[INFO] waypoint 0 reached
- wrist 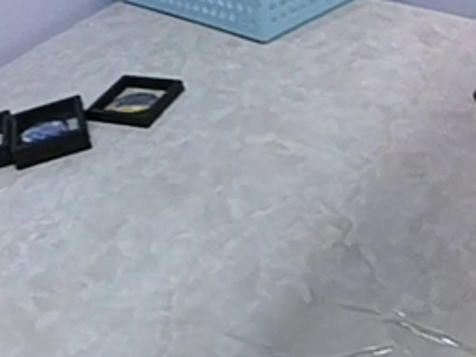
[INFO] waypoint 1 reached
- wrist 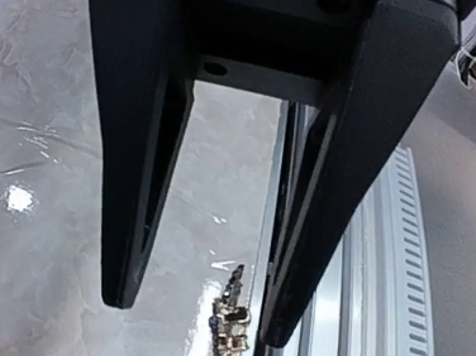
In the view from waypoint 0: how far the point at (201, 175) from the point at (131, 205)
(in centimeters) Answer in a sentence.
The straight-line distance between the point at (201, 175) and the point at (131, 205) is 5.9 cm.
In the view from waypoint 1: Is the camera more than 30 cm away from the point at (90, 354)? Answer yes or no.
No
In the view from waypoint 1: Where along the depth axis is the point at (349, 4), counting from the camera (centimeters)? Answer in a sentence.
The point at (349, 4) is at a depth of 8.8 cm.
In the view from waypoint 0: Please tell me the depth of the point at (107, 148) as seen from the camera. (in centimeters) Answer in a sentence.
The distance from the camera to the point at (107, 148) is 54.9 cm.
